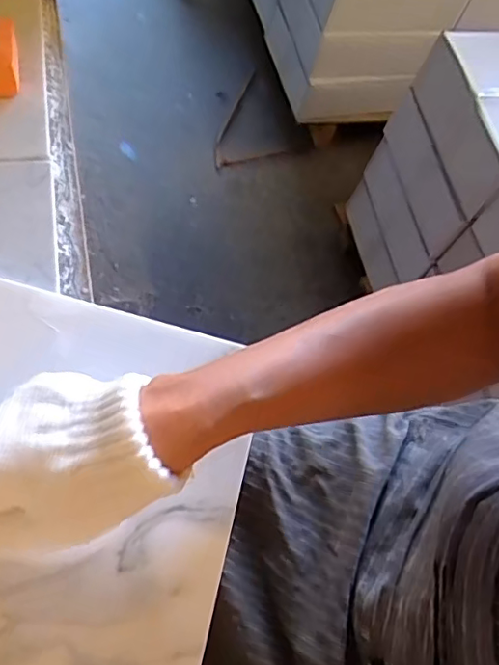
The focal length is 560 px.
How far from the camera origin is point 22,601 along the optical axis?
0.910 feet

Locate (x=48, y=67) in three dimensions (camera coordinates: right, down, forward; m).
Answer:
(-0.185, -0.236, 0.502)

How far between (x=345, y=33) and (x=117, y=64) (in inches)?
25.69

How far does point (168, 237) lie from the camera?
1.372m

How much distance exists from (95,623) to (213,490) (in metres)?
0.097

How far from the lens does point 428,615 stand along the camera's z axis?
34.0 centimetres

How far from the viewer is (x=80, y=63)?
1563 mm

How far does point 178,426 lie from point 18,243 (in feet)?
0.718

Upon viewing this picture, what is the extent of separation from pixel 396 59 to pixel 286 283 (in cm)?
57.5

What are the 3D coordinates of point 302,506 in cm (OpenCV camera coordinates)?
(3.6, 13.4, 42.9)

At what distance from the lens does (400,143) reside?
1.079 metres

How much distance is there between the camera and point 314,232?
4.513 ft

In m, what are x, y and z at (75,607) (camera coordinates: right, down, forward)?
(-0.095, 0.148, 0.283)

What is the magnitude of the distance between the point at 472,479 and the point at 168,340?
21.2cm

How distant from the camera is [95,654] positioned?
27.5 centimetres

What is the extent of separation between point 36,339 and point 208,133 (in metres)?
1.286

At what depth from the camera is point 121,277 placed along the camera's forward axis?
4.202 feet

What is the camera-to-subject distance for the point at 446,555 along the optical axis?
34.1 centimetres
